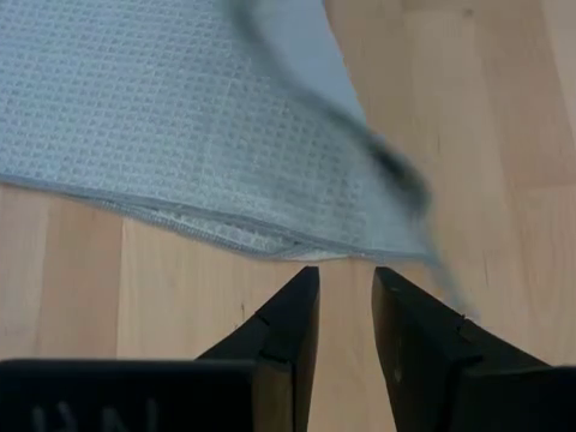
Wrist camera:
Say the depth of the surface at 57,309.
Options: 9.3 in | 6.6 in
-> 9.3 in
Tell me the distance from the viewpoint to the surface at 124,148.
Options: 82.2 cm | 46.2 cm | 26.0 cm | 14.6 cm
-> 26.0 cm
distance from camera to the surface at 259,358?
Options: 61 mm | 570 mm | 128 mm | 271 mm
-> 61 mm
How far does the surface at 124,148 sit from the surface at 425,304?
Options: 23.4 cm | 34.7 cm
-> 23.4 cm
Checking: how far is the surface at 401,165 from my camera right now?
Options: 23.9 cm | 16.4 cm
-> 23.9 cm
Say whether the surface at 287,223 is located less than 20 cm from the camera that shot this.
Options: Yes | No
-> No
